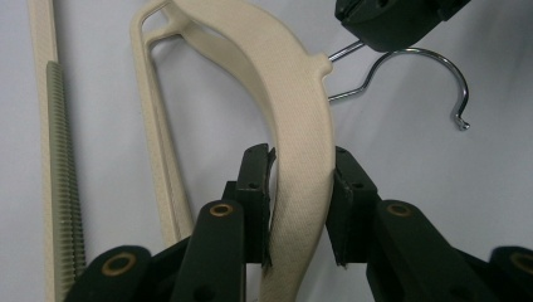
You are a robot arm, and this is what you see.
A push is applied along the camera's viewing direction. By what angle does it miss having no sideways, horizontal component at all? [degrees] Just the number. 20
